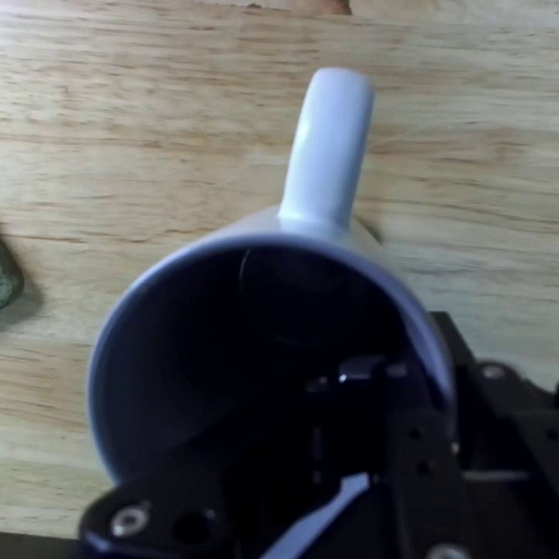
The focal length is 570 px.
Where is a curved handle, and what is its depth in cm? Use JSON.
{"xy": [326, 151], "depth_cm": 14.3}
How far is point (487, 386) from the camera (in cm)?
12.3
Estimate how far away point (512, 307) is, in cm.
25.7
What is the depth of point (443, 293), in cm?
25.6
